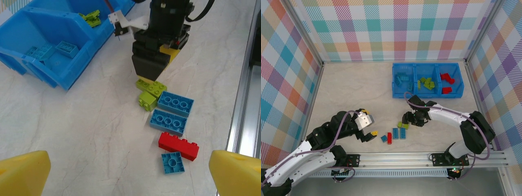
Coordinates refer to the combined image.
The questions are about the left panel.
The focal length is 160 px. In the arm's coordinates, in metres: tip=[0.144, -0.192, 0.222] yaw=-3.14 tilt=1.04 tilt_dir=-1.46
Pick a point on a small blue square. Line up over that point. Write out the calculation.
Small blue square: at (173, 162)
Going straight down, the gripper lands at: (151, 186)
Gap right in the picture ≈ 0.040 m
Gap up in the picture ≈ 0.033 m
Picture right, in the arm's axes = (cos(yaw), sin(yaw)) = (cos(-3.14), sin(-3.14)) = (-1.000, -0.002)
Picture up, in the arm's axes = (-sin(yaw), cos(yaw)) = (0.002, -1.000)
Move = gap right * picture right + gap up * picture up = 0.040 * (-1.000, -0.002) + 0.033 * (0.002, -1.000) = (-0.040, -0.033) m
Goal = tip + move = (0.144, -0.192) + (-0.040, -0.033) = (0.104, -0.225) m
Length of the move = sqrt((-0.040)^2 + (-0.033)^2) = 0.052 m
Already lined up (within 0.02 m)? 0.052 >= 0.02, so no
